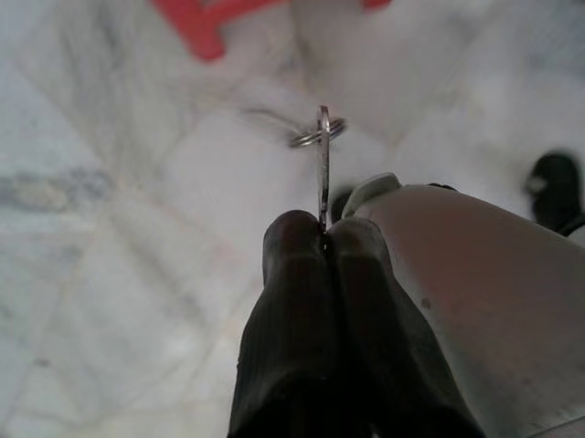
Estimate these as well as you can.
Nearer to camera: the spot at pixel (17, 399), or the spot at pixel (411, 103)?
spot at pixel (411, 103)
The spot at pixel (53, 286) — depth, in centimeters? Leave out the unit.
67.3
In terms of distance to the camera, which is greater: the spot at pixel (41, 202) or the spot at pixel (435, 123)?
spot at pixel (41, 202)
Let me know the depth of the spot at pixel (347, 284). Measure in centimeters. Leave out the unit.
6.7
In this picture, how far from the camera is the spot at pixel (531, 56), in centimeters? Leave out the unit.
52.3
